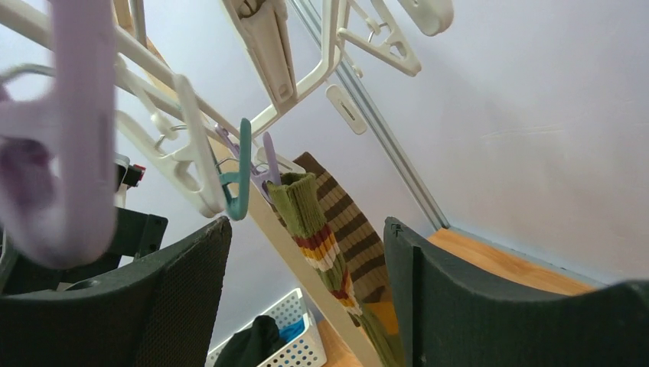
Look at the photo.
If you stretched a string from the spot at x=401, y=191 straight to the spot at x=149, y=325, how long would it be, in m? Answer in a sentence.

The 3D distance between the spot at x=401, y=191 and the spot at x=149, y=325 comes to 0.803 m.

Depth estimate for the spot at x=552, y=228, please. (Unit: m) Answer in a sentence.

The camera is separated from the spot at x=552, y=228 by 0.481 m.

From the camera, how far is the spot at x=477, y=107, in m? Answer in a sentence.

The spot at x=477, y=107 appears at a camera distance of 0.469 m.

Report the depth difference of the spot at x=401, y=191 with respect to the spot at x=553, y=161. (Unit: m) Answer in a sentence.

The spot at x=401, y=191 sits deeper in the scene than the spot at x=553, y=161, by 0.437 m.

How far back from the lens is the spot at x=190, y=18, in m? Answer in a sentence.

The spot at x=190, y=18 appears at a camera distance of 0.721 m.

